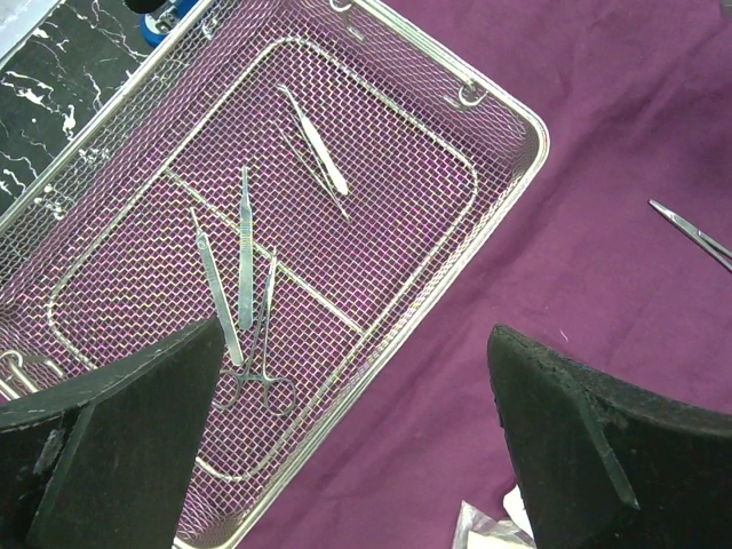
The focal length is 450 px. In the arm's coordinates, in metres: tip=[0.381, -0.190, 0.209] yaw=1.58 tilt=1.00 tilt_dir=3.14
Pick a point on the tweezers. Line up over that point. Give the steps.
Tweezers: at (705, 240)
Going straight down, the gripper lands at: (352, 335)
Error right in the image ~ 0.274 m
Error up in the image ~ 0.072 m
Image right, in the arm's axes = (cos(yaw), sin(yaw)) = (cos(1.58), sin(1.58)) = (-0.009, 1.000)
Image up, in the arm's axes = (-sin(yaw), cos(yaw)) = (-1.000, -0.009)
Move = error right * image right + error up * image up = 0.274 * (-0.009, 1.000) + 0.072 * (-1.000, -0.009) = (-0.074, 0.273) m
New position = tip + move = (0.381, -0.190) + (-0.074, 0.273) = (0.307, 0.083) m
Distance to move = sqrt((-0.074)**2 + 0.273**2) = 0.283 m
Lined up already (within 0.02 m)? 0.283 >= 0.02, so no
